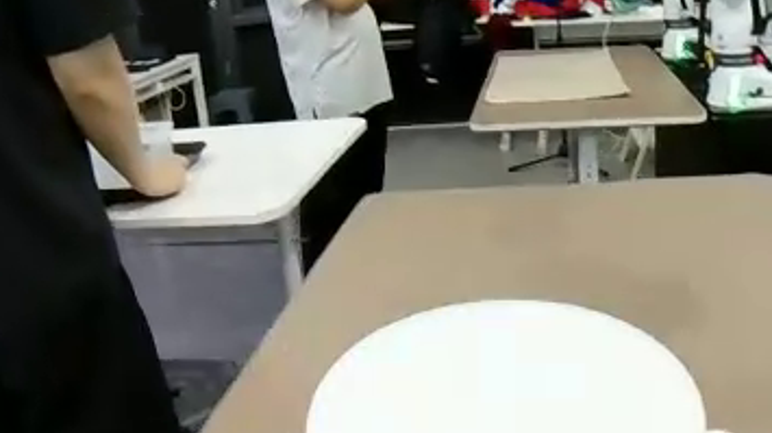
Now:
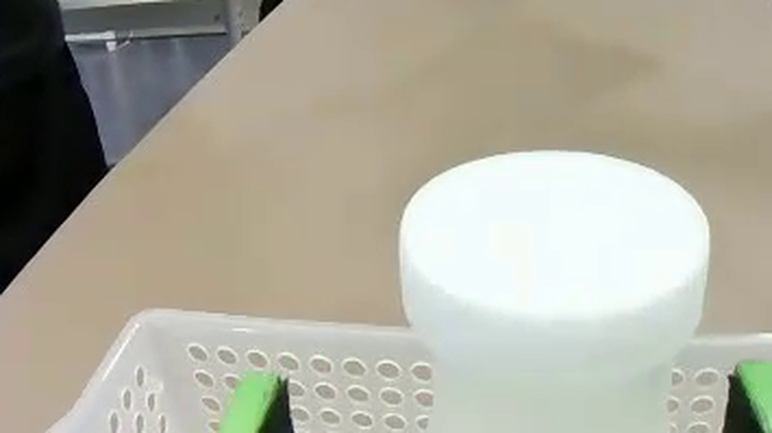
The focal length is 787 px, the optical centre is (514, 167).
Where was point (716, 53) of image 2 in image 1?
[756, 285]
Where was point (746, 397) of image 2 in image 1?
out of view
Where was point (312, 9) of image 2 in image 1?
[365, 245]
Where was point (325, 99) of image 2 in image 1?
hidden
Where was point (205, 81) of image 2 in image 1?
[272, 335]
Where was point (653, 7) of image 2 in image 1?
[693, 231]
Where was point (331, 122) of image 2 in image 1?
hidden
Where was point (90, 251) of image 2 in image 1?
out of view
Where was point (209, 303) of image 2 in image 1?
out of view
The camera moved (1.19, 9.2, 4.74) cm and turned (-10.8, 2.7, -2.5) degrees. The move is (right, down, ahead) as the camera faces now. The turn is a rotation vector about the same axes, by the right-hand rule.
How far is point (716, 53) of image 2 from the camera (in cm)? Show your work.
Same point in image 1: (756, 285)
Lens distortion: too large to triangulate
Depth ≈ 73.4 cm
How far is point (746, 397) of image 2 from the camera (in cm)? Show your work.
Same point in image 1: out of view, so can't triangulate
Depth ≈ 13.0 cm
